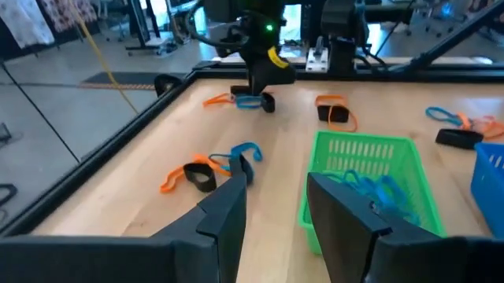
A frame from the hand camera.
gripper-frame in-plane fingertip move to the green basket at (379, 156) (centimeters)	right: 14, then down: 7
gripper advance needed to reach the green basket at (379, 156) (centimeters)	20
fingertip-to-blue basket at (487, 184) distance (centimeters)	27
